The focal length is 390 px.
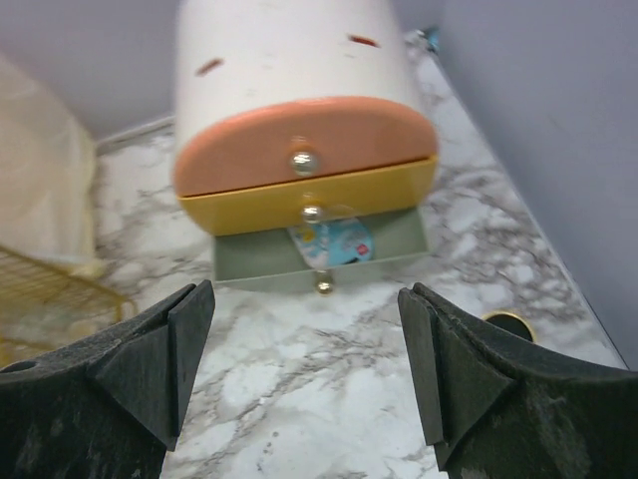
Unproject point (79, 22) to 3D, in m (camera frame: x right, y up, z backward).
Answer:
(-0.263, 0.238, -0.418)

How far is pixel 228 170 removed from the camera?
0.979 ft

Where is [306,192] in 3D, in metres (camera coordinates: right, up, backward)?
(-0.013, 0.043, -0.337)

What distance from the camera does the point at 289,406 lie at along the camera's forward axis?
1.396 ft

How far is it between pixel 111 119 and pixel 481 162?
0.515m

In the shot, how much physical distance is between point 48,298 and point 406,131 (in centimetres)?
45.6

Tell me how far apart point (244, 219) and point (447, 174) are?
28.3cm

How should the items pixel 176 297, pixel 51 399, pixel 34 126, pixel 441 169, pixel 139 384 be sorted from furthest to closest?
pixel 441 169 → pixel 34 126 → pixel 176 297 → pixel 139 384 → pixel 51 399

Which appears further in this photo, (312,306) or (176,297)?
(312,306)

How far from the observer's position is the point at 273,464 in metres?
0.407

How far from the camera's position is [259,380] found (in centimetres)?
43.7

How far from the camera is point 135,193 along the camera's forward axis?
534mm

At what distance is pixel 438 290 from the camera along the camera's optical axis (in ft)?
1.501

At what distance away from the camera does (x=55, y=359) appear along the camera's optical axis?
0.261 feet

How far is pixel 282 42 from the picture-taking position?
0.886 feet

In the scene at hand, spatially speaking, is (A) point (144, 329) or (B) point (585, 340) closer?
(A) point (144, 329)

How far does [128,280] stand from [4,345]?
21.1 cm

